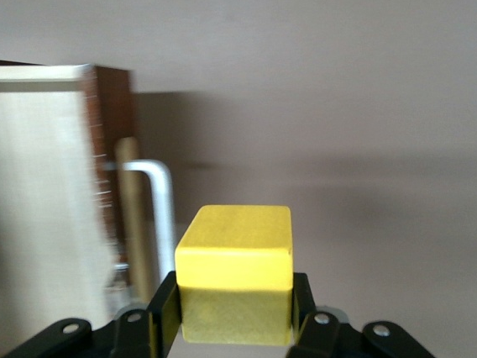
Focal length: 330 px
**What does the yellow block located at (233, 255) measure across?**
Maybe 4.9 cm.

